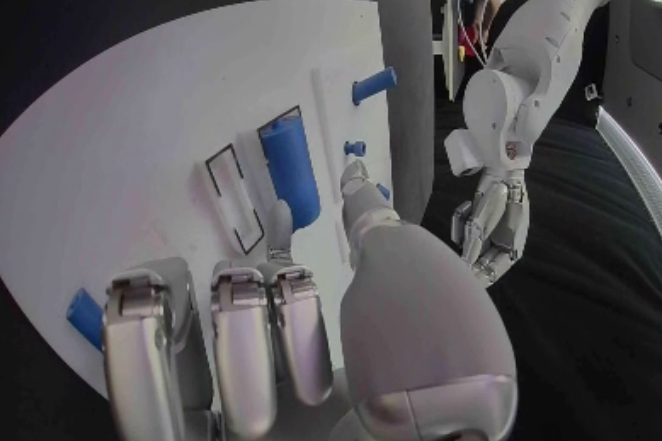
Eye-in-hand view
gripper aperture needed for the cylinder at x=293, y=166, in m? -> 0.026 m.
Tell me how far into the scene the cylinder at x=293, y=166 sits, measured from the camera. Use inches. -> 5.4 in.
